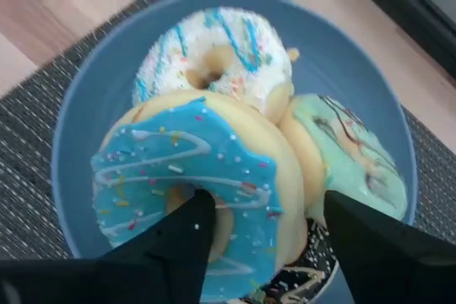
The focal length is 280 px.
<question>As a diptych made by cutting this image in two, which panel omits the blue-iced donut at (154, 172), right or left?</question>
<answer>right</answer>
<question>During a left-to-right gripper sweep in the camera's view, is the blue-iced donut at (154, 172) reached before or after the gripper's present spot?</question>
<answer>before</answer>
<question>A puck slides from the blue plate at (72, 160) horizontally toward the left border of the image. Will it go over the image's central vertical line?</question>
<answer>no</answer>
